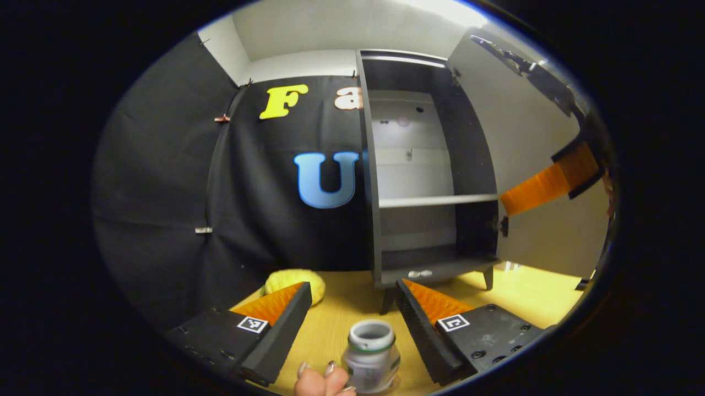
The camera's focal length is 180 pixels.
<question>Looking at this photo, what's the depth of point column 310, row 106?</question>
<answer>89.2 centimetres.</answer>
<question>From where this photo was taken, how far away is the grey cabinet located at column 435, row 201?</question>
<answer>36.2 centimetres.</answer>
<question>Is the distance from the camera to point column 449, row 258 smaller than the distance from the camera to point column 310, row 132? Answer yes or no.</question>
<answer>Yes.</answer>
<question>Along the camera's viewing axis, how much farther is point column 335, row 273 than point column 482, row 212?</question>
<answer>33.7 centimetres.</answer>
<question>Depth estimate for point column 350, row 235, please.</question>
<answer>82.4 centimetres.</answer>
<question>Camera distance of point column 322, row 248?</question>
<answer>81.2 centimetres.</answer>
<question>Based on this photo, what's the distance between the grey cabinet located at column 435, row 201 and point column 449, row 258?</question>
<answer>25.7 centimetres.</answer>
